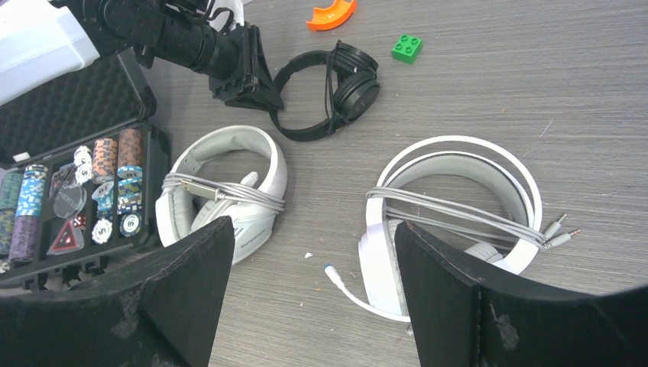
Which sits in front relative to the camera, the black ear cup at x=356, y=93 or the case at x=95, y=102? The black ear cup is nearer.
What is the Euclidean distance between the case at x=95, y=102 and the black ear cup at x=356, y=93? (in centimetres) They're about 45.6 centimetres apart.
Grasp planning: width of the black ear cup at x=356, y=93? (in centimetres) That'd be about 6.8 centimetres.
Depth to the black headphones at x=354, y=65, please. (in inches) Roughly 17.5 inches from the viewpoint.
